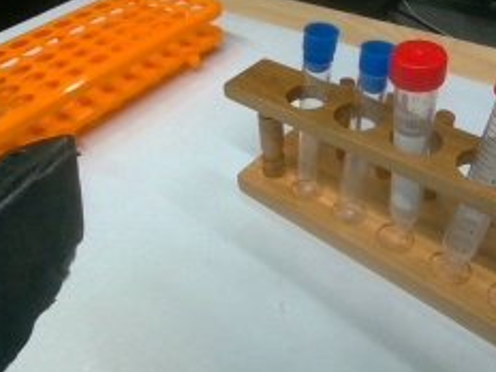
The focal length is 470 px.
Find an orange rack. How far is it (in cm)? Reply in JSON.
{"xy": [75, 67], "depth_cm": 36.6}
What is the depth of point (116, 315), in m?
0.246
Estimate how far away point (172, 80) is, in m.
0.426
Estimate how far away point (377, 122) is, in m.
0.217
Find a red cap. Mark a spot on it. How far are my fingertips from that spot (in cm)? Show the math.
Where the fingertips would meet: at (292, 154), depth: about 11.2 cm
Red cap: at (417, 60), depth: about 17.0 cm
Ahead = object depth - fingertip depth = 17.0 - 11.2 = 5.8 cm
Right of the fingertips: about 5.0 cm
Down from the fingertips: about -3.1 cm
Straight-line distance = sqrt(ahead^2 + right^2 + down^2) = sqrt(5.8^2 + 5.0^2 + (-3.1)^2) = 8.3 cm
